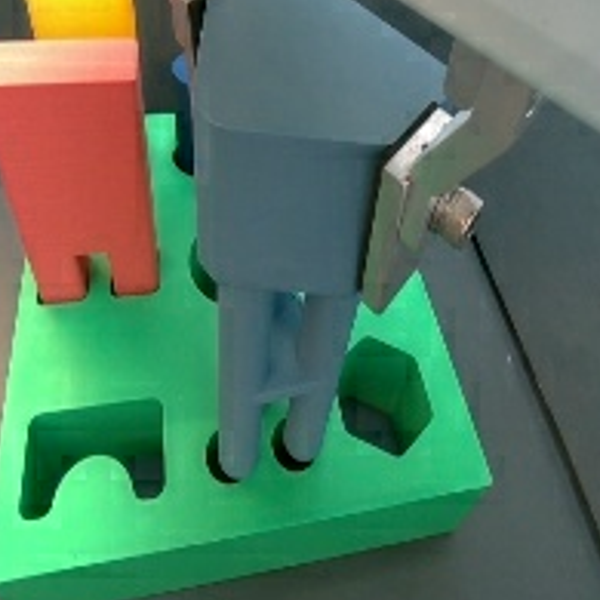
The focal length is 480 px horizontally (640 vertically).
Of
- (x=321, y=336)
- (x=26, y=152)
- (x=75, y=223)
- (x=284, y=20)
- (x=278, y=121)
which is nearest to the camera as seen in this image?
(x=278, y=121)

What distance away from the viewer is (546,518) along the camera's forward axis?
287mm

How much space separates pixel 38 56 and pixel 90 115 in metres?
0.027

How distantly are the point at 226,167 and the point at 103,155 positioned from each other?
116mm

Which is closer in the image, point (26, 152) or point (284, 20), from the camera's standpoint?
point (284, 20)

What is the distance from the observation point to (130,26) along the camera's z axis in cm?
24.5

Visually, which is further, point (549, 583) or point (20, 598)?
point (549, 583)

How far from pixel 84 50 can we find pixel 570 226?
0.315 m

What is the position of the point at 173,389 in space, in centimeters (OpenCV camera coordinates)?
(-6.3, 3.3, 23.8)

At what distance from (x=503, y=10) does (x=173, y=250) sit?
0.235 meters

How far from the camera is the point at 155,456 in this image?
26.5cm

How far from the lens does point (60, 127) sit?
0.633 ft

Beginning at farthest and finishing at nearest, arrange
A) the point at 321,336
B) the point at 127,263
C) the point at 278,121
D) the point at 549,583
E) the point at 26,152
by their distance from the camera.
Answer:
the point at 549,583, the point at 127,263, the point at 26,152, the point at 321,336, the point at 278,121

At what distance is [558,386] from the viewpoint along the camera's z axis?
1.034 ft

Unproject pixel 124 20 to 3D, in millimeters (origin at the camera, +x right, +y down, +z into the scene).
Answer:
(-90, -108, 239)

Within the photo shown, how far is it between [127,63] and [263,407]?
5.31 inches

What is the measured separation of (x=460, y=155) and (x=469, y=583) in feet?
0.721

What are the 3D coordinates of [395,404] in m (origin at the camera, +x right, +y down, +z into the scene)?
(0.057, 0.047, 0.294)

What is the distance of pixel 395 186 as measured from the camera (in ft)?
0.359

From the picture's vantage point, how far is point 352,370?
0.283m

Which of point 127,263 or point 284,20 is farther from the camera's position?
point 127,263

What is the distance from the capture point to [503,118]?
0.301 ft

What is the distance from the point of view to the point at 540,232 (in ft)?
1.157
